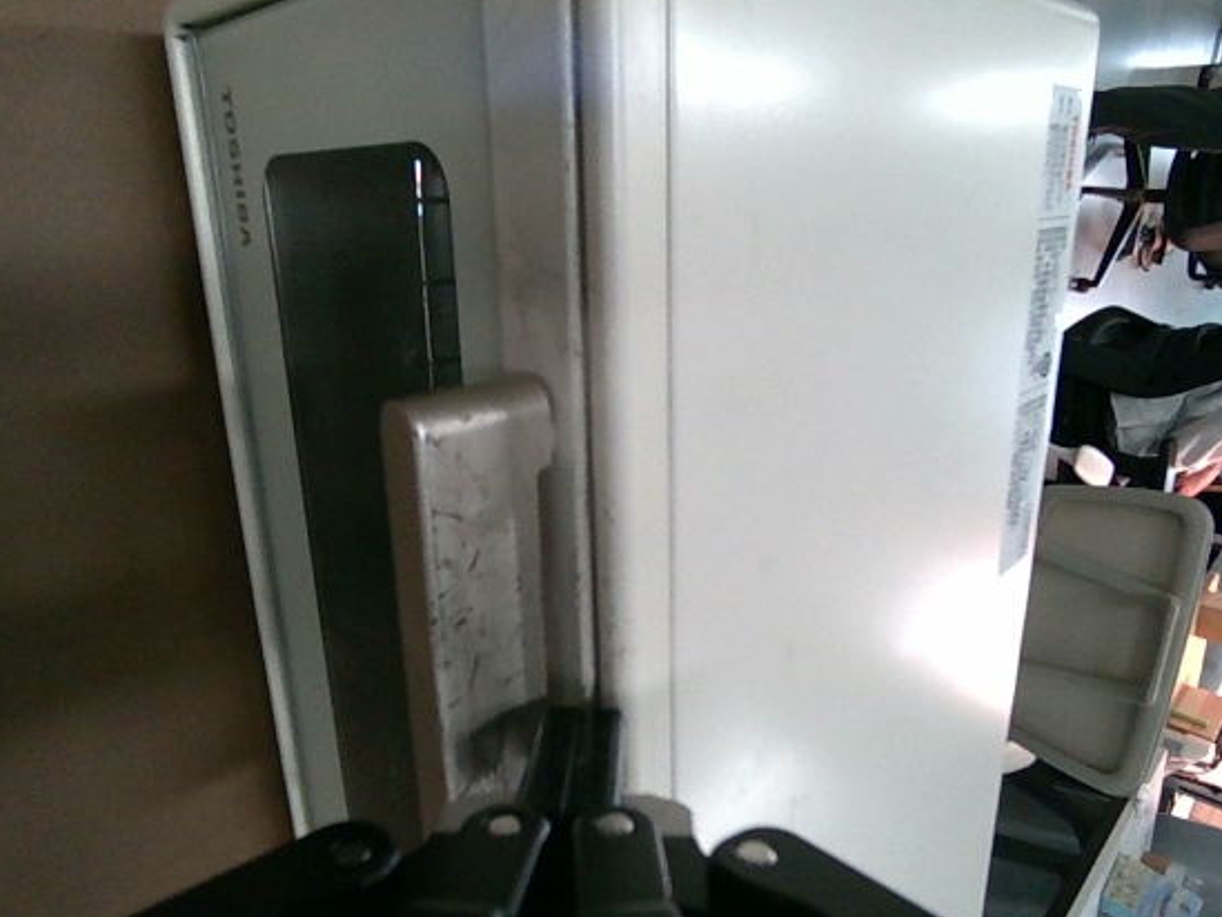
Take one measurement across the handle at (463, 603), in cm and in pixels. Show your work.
Physical span ≈ 2.5 cm
Endpoints: (400, 610), (544, 596)
Span in the image = √((544 - 400)² + (610 - 596)²) = 145 px
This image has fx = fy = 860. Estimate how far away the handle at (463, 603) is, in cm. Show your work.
Depth = focal length · physical span / span in the image = 860 · 2.5 / 145 = 14.8 cm
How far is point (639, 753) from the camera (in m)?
0.162
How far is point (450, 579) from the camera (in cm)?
14.0
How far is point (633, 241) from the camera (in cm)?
13.5
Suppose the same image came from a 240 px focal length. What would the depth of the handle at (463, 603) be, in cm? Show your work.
Depth = focal length · physical span / span in the image = 240 · 2.5 / 145 = 4.1 cm
